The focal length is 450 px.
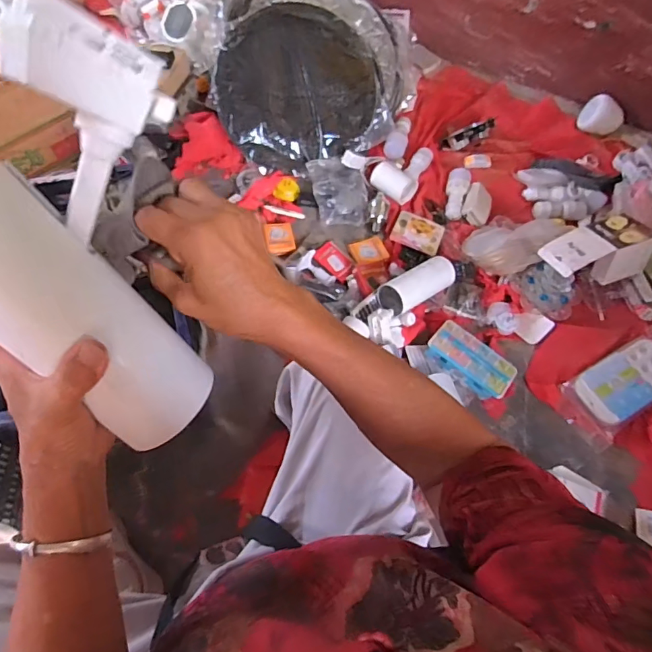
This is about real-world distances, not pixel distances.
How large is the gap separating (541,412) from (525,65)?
1.047 meters

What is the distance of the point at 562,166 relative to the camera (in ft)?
4.326

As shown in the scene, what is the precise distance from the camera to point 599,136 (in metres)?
1.433

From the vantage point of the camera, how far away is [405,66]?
1.338 metres

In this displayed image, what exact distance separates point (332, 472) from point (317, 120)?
1.026 metres

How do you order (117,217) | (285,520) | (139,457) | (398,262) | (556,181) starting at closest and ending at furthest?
(117,217) < (285,520) < (139,457) < (398,262) < (556,181)

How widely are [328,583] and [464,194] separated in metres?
1.099

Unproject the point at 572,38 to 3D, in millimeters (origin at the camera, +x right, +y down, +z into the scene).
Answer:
(669, -786, 1328)

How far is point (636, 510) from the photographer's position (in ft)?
3.240

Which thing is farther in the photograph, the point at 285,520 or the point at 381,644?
the point at 285,520

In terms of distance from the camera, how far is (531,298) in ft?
3.654

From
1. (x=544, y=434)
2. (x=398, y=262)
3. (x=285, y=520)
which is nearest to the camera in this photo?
(x=285, y=520)

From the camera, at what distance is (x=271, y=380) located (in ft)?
1.209

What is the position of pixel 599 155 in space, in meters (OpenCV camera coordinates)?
(0.767, -0.479, 1.360)

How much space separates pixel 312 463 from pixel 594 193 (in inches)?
45.00

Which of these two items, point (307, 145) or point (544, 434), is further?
point (307, 145)

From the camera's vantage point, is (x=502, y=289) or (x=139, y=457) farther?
(x=502, y=289)

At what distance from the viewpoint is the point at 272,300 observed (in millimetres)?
291

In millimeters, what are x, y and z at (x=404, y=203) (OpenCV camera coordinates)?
(204, -321, 1236)

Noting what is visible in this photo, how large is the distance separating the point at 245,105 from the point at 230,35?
20.3 cm

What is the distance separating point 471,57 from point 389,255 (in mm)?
774

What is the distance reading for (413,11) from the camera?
4.752 ft

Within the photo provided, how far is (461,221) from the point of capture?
4.027 feet
